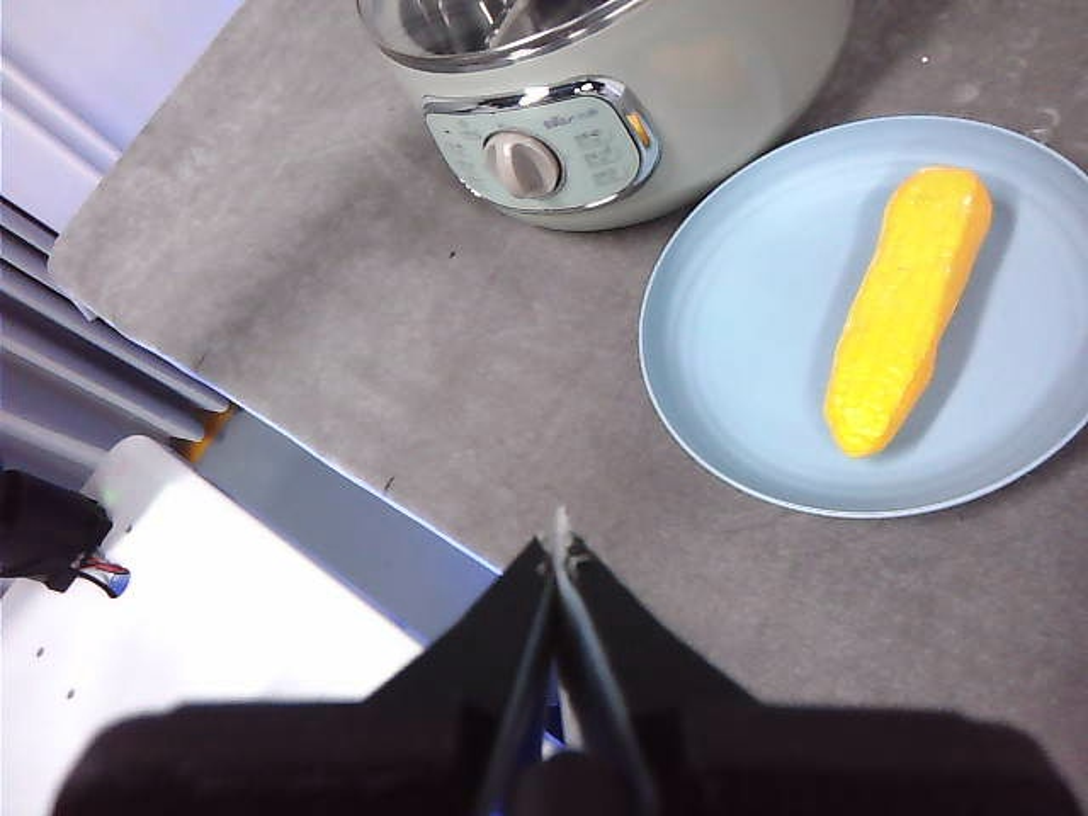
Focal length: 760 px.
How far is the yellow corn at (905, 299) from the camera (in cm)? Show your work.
Actual size ≈ 12.9 cm
Edges: (847, 452), (955, 169)
Size in the image = sqrt((955 - 847)^2 + (452 - 169)^2) = 303 px
Depth = focal length * actual size / size in the image = 760 * 12.9 / 303 = 32.4 cm
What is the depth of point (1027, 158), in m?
0.333
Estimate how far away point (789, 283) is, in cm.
37.2
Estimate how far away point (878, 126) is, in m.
0.367
